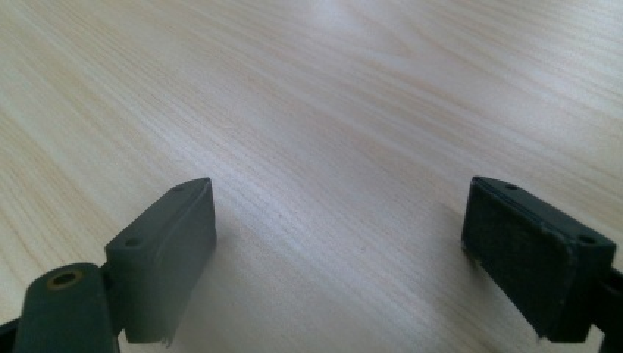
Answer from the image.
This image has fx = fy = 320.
| sensor-to-pixel (224, 97) distance (cm) | 13.2 |
| estimated depth of pixel (609, 175) (cm) | 11.3 |
| dist pixel (609, 175) to pixel (196, 253) (cm) | 14.0 |
| pixel (529, 96) depth from viewpoint (cm) | 13.1 |
| nearer to lens (pixel (276, 146) / pixel (196, 253)) | pixel (196, 253) |
| measured distance pixel (539, 22) to pixel (529, 96) (cm) | 5.0 |
| pixel (184, 90) depth estimate (cm) | 13.4 |
